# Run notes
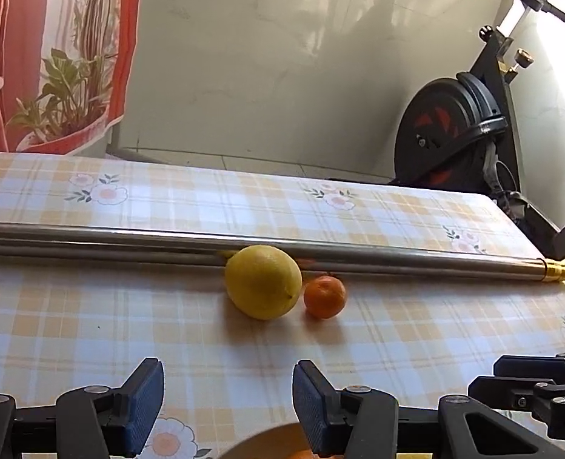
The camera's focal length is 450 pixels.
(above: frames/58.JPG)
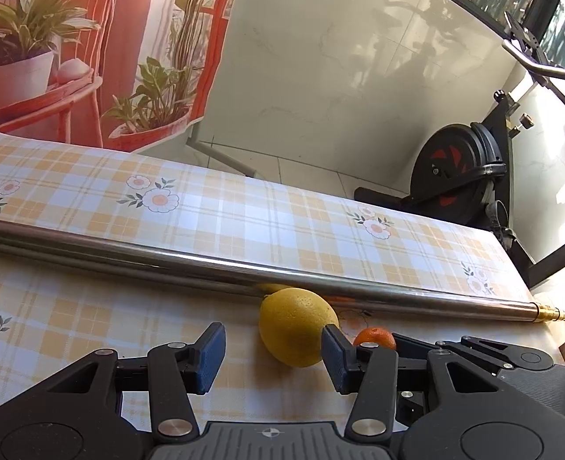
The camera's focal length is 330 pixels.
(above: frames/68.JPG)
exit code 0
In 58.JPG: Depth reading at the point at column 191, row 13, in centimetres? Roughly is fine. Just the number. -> 124
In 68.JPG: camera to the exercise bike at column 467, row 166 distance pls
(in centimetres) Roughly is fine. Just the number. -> 107
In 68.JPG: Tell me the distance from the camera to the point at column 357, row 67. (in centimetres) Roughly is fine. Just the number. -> 120
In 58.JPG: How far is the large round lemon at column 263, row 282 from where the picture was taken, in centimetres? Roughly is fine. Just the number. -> 33
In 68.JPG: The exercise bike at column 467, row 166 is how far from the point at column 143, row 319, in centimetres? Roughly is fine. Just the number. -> 120
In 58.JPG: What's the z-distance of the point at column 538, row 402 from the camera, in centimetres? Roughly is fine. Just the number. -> 20
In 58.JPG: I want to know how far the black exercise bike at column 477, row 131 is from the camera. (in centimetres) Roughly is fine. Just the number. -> 118
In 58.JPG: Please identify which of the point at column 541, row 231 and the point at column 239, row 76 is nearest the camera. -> point at column 541, row 231
